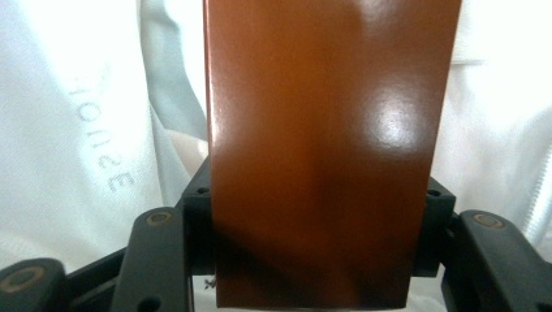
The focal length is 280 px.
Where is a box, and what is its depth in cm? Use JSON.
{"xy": [326, 148], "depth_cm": 6.8}
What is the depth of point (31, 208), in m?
0.11
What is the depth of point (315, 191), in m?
0.07
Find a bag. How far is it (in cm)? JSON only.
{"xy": [80, 130], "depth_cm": 12.1}
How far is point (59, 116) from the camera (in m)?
0.12
